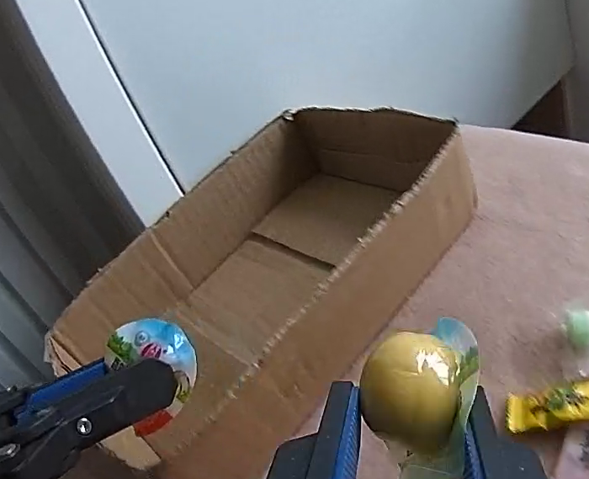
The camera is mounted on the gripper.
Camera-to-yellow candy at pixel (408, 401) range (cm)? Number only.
10.8

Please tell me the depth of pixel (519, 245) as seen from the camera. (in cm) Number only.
28.6

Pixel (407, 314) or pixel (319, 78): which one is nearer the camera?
pixel (407, 314)

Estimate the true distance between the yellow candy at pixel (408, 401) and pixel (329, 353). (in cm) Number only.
14.7

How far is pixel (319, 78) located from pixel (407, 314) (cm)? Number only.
24.3

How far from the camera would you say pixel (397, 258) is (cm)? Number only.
26.9

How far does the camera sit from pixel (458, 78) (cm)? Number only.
54.7

